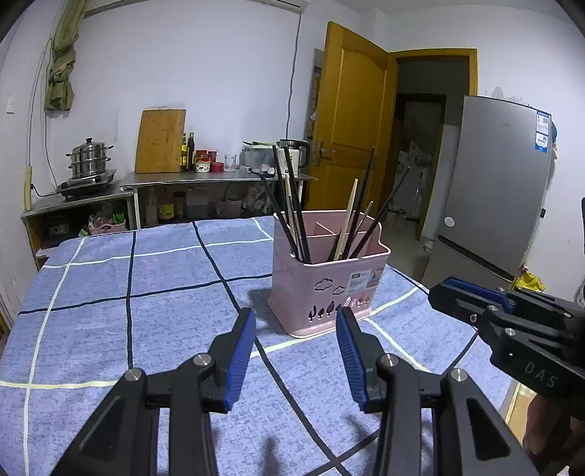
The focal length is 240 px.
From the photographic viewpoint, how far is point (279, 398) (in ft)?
0.675

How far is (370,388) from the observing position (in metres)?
0.065

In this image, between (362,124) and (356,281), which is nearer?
(356,281)

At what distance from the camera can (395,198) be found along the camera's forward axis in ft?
11.609

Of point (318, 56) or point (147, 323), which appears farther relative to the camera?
point (318, 56)

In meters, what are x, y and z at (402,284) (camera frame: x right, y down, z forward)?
(0.216, 0.090, 0.431)

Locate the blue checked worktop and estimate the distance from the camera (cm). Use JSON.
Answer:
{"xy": [141, 327], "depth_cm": 25.9}

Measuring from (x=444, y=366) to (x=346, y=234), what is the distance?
0.779ft

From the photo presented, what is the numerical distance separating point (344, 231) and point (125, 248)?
0.462m

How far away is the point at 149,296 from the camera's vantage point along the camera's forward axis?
1.048 ft

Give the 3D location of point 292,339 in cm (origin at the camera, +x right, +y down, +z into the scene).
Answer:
(0.0, 13.0, 28.9)

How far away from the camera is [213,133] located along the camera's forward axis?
4.969 ft

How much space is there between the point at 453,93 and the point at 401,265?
87.68 inches

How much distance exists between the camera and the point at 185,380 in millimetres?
61

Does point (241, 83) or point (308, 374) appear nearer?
point (308, 374)

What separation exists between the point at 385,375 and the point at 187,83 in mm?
1803

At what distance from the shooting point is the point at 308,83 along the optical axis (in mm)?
1685

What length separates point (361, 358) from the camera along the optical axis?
7.7 cm
